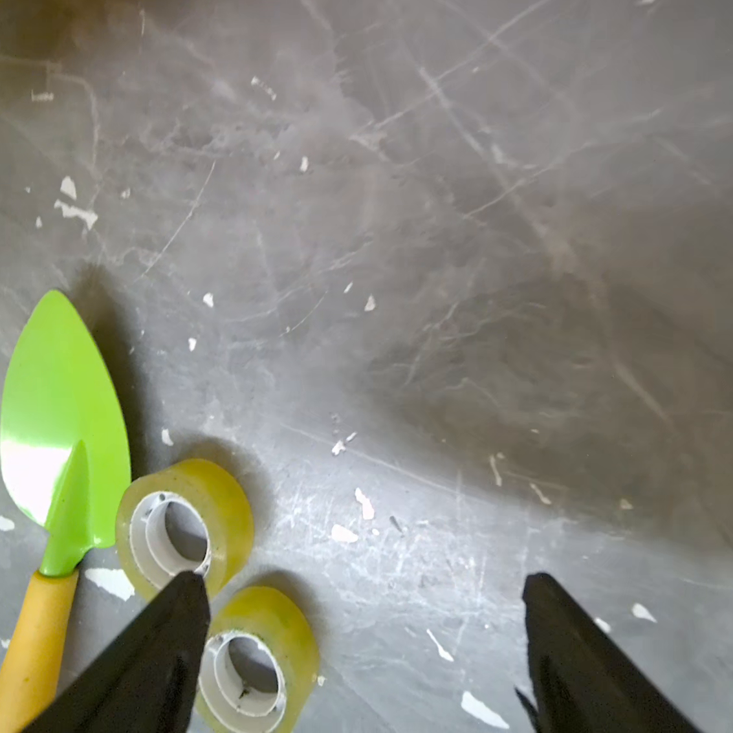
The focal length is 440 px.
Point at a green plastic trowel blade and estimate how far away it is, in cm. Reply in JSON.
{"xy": [64, 432], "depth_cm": 18.9}
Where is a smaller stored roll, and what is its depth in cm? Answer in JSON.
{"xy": [258, 631], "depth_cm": 15.2}
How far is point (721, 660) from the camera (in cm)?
12.9
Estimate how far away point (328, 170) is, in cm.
15.5
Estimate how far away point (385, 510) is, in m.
0.155
